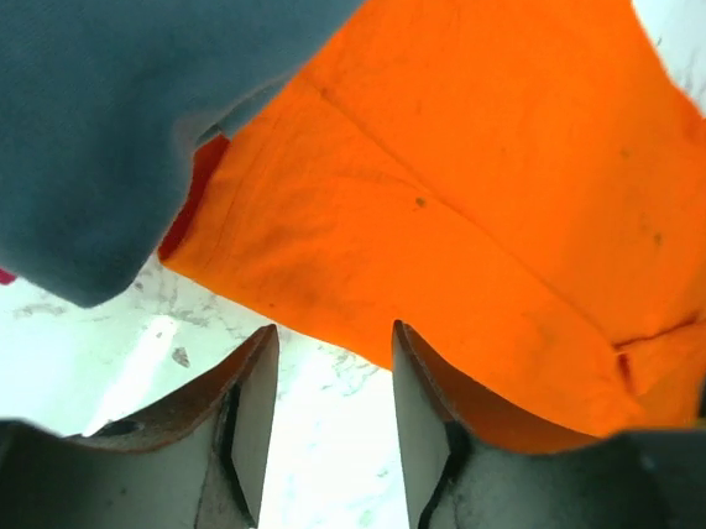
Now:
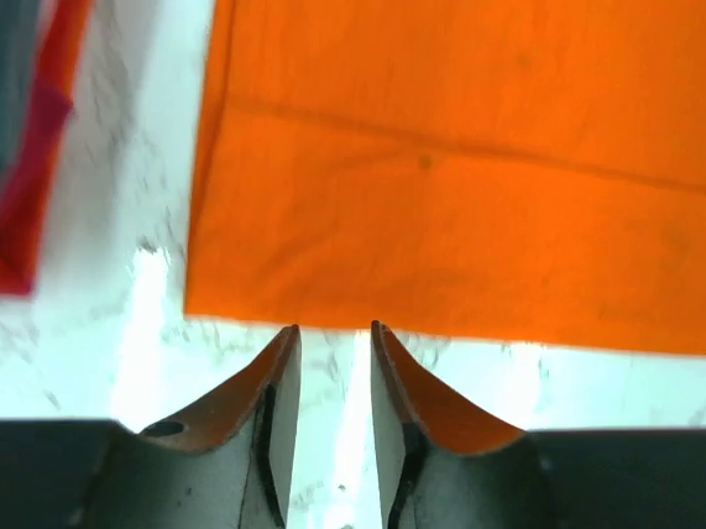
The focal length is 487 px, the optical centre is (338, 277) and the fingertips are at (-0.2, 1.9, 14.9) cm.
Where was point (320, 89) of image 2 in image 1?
[363, 93]
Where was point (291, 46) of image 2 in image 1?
[354, 41]
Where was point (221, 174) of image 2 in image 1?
[253, 131]
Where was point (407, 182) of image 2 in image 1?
[400, 212]
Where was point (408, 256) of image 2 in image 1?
[378, 280]
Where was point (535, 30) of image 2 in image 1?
[518, 133]
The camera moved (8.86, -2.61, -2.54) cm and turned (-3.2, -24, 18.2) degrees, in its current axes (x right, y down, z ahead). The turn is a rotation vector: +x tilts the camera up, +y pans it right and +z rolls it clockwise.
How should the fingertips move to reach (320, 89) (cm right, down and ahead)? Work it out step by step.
Match in image 1: (363, 93)
Lens distortion: small
Corrected for the turn = (363, 93) rotated by (3.2, 24, -18.2) degrees = (510, 10)
Parallax in x = 510 - 320 = 190 px
Pixels from centre = 510 - 338 = 172 px
Depth = (focal length * move right - pixels from centre * move ahead) / parallax = (487 * 8.86 - 172 * (-2.54)) / 190 = (4314.82 - (-436.88)) / 190 = 4751.7 / 190 = 25.0 cm
Right of the camera = (x - centre x) * depth / focal length = (320 - 338) * 25.0 / 487 = -0.9 cm
Down from the camera = (y - centre y) * depth / focal length = (89 - 277) * 25.0 / 487 = -9.7 cm
Offset = (right, down, depth) - fingertips = (-0.9, -9.7, 25.0) - (-0.2, 1.9, 14.9) = (-0.7, -11.6, 10.1) cm
Between the fingers? no
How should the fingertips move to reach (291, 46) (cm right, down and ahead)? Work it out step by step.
Match in image 1: (354, 41)
Lens distortion: small
Corrected for the turn = (354, 41) rotated by (3.2, 24, -18.2) degrees = (482, -39)
Parallax in x = 482 - 291 = 191 px
Pixels from centre = 482 - 338 = 144 px
Depth = (focal length * move right - pixels from centre * move ahead) / parallax = (487 * 8.86 - 144 * (-2.54)) / 191 = (4314.82 - (-365.76)) / 191 = 4680.58 / 191 = 24.5 cm
Right of the camera = (x - centre x) * depth / focal length = (291 - 338) * 24.5 / 487 = -2.4 cm
Down from the camera = (y - centre y) * depth / focal length = (46 - 277) * 24.5 / 487 = -11.6 cm
Offset = (right, down, depth) - fingertips = (-2.4, -11.6, 24.5) - (-0.2, 1.9, 14.9) = (-2.2, -13.5, 9.6) cm
Between the fingers? no
